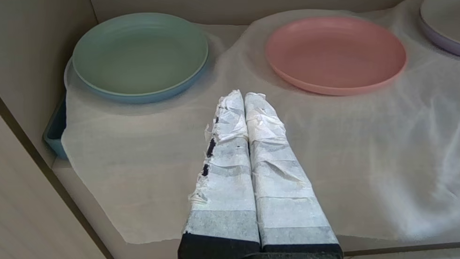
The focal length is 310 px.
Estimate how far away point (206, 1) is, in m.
0.627
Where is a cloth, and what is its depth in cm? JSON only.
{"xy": [406, 151], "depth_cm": 42.2}
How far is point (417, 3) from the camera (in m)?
0.540
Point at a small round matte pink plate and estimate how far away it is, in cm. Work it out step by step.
Pixel: (335, 55)
Endpoints: (266, 56), (405, 56)
Size in the image = 405 - 266 = 139 px
Actual size ≈ 19.9 cm
Distance from the camera = focal length · actual size / size in the image = 310 · 19.9 / 139 = 44.4 cm
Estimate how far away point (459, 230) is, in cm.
62.6
